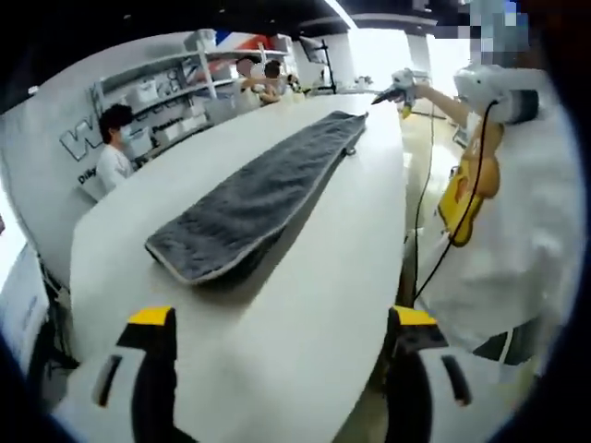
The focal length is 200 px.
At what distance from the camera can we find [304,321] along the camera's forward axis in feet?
0.469

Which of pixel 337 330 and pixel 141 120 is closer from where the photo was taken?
pixel 337 330

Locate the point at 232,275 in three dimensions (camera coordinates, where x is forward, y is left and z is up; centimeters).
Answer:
(19.2, 6.1, -5.7)

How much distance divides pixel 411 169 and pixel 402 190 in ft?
6.778

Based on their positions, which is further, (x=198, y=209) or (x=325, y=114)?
(x=325, y=114)

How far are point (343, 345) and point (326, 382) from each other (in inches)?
1.27

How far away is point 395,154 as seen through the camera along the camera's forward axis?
1.139ft

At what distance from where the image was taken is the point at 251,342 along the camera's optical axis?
0.440 feet

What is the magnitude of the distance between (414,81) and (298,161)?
550mm

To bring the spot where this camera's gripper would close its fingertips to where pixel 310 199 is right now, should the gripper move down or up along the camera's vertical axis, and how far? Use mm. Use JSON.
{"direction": "up", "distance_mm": 80}

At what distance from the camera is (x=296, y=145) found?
1.367 feet

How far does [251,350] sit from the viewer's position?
12.9 cm

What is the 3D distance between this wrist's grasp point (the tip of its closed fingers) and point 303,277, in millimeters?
55

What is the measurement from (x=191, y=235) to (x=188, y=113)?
2.739m

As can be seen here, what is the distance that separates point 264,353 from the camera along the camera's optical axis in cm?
12.6

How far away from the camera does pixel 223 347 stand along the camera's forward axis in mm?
132

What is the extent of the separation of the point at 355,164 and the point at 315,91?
7.133 feet

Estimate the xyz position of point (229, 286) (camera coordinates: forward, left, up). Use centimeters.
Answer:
(18.1, 6.1, -6.6)

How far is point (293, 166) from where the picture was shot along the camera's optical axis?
1.086 ft

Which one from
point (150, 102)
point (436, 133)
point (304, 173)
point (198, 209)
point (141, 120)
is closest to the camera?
point (198, 209)

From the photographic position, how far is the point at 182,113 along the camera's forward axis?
7.142 ft

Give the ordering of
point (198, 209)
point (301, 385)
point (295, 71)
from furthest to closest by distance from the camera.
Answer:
point (295, 71) → point (198, 209) → point (301, 385)

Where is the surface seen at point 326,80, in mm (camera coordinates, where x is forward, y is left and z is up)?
(1966, -460, 1778)

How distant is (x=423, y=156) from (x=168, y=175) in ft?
9.083

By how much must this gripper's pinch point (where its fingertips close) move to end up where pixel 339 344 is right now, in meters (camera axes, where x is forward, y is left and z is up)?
(-0.002, -0.040, -0.043)

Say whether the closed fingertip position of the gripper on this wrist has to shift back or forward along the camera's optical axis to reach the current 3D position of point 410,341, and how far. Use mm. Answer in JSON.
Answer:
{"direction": "back", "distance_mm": 63}

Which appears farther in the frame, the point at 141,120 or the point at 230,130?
the point at 141,120
